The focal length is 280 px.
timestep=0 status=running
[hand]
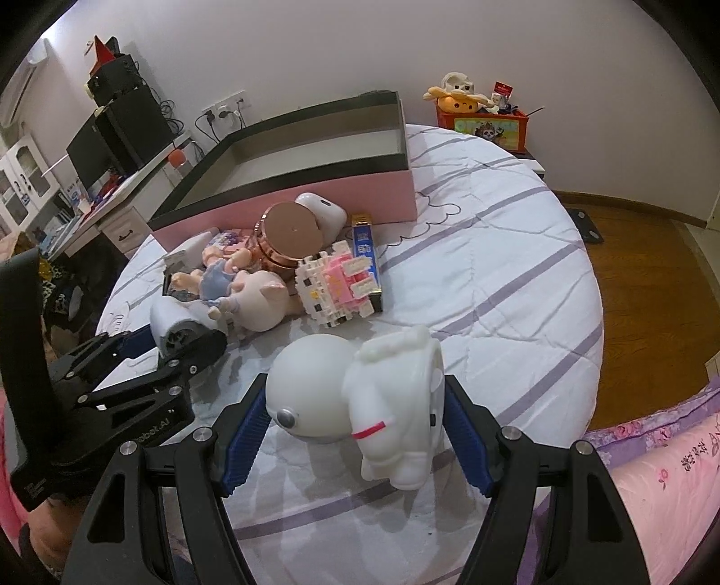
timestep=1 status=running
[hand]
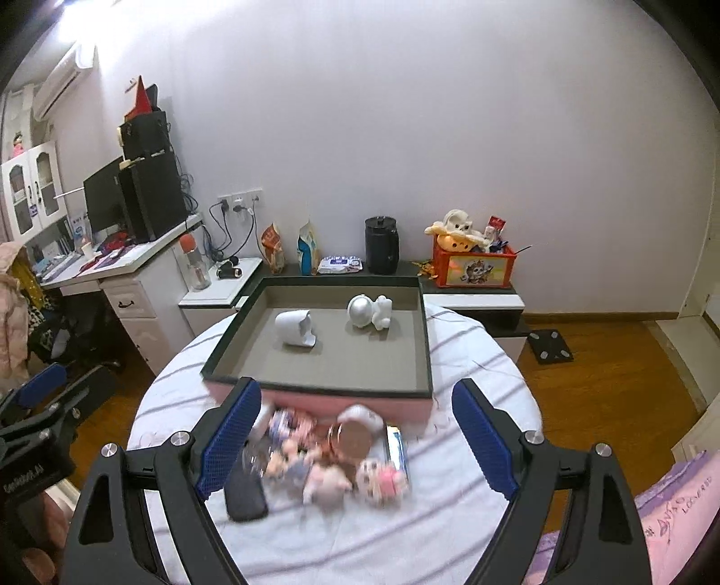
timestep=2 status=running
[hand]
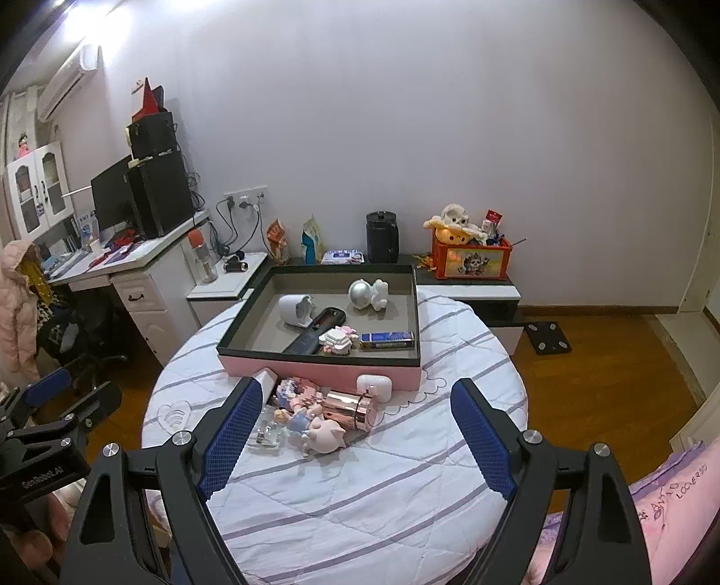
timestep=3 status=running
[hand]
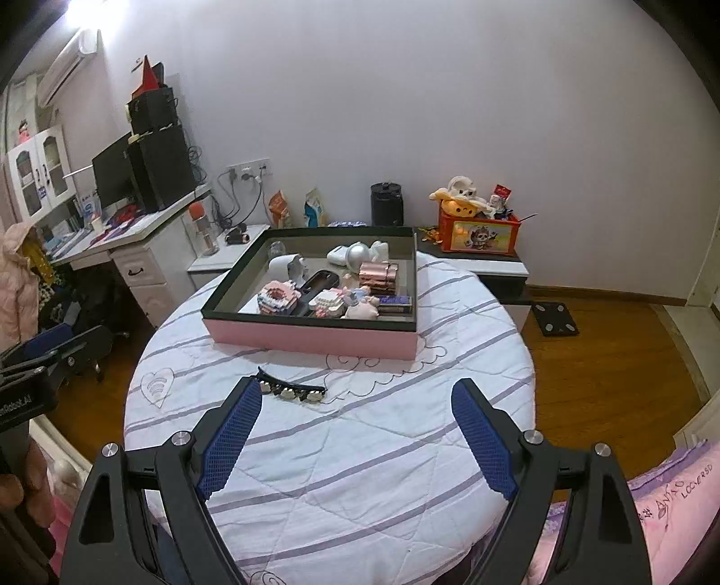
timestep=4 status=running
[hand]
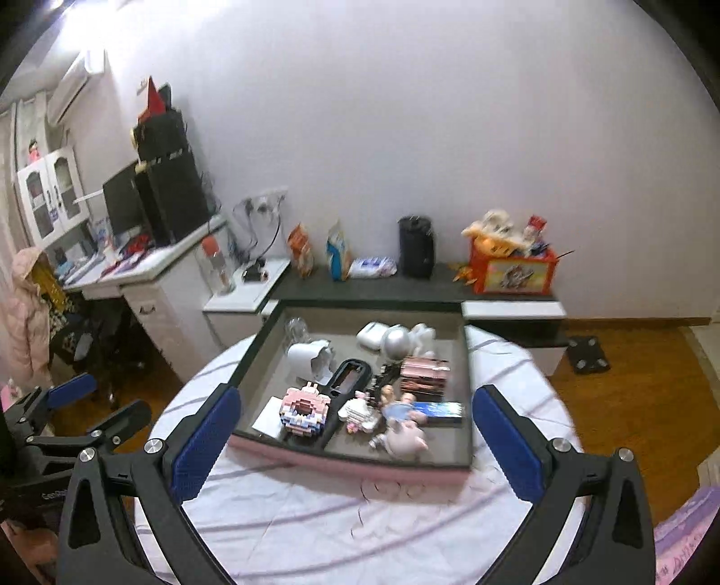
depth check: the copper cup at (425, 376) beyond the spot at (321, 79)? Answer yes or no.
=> No
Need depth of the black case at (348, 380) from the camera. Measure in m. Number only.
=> 0.346
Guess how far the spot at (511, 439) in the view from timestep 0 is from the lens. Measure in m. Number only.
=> 0.067
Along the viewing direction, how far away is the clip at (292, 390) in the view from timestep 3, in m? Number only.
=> 0.289
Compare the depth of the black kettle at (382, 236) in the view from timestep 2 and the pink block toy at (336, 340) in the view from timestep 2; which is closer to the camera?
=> pink block toy
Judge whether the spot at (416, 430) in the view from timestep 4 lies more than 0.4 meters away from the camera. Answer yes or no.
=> No
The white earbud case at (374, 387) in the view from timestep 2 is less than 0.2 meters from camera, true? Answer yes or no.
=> No
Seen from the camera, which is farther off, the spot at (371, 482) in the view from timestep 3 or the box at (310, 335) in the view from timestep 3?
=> box at (310, 335) in the view from timestep 3
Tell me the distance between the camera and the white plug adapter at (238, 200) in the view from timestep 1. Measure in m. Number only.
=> 1.156
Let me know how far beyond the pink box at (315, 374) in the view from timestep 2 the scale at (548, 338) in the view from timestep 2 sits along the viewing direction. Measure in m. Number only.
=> 0.931
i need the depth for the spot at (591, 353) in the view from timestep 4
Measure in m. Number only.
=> 1.051
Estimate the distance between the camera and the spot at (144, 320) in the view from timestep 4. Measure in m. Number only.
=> 0.978
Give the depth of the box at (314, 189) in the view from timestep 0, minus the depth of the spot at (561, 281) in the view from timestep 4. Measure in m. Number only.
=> -0.893
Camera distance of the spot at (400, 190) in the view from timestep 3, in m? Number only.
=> 1.070
